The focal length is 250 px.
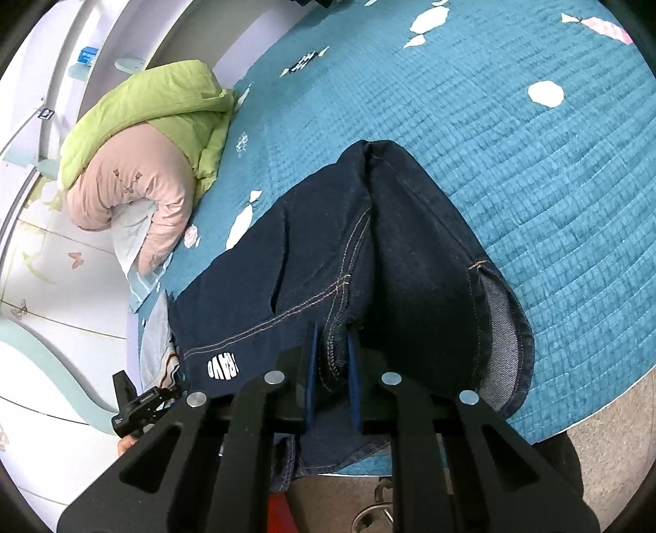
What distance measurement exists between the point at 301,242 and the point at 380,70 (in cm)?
27.7

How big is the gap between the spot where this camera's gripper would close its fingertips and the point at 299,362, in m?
0.040

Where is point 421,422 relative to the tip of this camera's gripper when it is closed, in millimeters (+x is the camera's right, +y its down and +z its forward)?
(24, 5, -73)

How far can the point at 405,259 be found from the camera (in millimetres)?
185

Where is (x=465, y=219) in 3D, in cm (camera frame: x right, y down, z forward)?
(10.6, -3.8, 17.3)

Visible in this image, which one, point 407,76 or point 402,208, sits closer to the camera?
point 402,208

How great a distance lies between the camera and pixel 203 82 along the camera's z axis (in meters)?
0.508

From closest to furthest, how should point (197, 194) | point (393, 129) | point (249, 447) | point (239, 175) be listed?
point (249, 447), point (393, 129), point (239, 175), point (197, 194)

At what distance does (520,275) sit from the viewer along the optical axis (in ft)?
0.450

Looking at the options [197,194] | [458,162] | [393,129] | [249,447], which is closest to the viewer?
[249,447]

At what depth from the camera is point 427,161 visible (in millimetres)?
205

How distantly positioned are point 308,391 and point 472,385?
12.0 centimetres

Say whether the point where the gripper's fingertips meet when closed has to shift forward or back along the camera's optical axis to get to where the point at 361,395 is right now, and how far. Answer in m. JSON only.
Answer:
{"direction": "back", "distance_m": 0.056}

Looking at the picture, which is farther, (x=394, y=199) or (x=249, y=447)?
(x=394, y=199)

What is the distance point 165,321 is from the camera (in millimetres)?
514

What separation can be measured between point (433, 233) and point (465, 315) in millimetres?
64

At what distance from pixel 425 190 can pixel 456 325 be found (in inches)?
4.15

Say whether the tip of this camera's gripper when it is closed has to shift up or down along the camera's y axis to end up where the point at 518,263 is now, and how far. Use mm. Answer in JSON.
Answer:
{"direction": "up", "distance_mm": 40}

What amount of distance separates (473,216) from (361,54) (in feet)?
1.182

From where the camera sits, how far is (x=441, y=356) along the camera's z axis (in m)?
0.150

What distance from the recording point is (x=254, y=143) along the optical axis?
466 mm

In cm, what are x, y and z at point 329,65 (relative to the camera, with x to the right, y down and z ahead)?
(0.4, -38.3, 36.9)

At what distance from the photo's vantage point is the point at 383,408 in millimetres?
68

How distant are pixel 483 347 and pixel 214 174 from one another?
2.131ft

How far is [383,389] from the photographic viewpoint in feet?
0.241

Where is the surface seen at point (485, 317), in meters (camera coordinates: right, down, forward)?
(0.103, 0.033, 0.140)
